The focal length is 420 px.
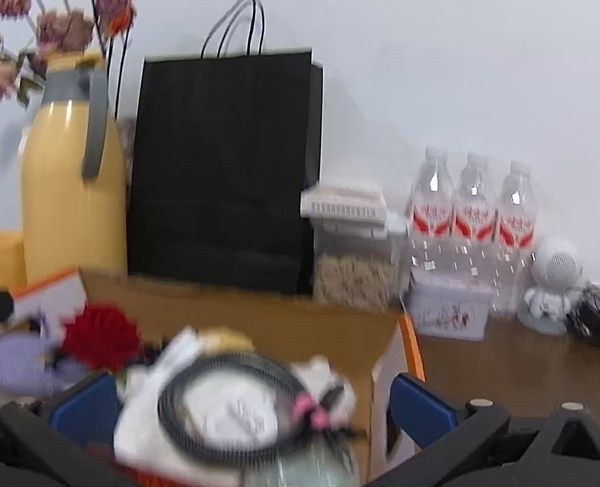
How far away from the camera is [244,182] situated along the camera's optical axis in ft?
1.771

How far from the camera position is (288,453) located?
0.645ft

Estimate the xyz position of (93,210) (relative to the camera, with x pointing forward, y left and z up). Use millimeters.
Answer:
(453, 241, 42)

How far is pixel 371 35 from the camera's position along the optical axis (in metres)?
0.576

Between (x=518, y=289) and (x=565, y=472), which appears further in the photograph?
(x=518, y=289)

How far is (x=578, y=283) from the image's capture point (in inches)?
21.62

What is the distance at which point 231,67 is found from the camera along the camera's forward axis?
0.522 metres

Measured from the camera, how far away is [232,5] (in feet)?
1.976

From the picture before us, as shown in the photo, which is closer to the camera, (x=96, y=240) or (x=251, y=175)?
(x=96, y=240)

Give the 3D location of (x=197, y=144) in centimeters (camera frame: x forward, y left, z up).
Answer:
(54.9, 13.6, 13.6)

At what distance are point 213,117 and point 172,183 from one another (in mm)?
109

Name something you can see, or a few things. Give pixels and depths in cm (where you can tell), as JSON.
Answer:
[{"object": "coiled black cable", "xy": [232, 406]}, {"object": "cardboard box", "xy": [255, 307], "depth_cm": 37.3}]

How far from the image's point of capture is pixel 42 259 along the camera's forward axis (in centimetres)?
44.5

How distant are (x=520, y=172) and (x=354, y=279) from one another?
29.2cm

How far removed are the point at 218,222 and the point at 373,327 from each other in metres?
0.280

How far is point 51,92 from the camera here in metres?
0.432

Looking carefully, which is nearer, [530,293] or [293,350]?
[293,350]

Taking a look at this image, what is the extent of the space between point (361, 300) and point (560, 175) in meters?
0.377
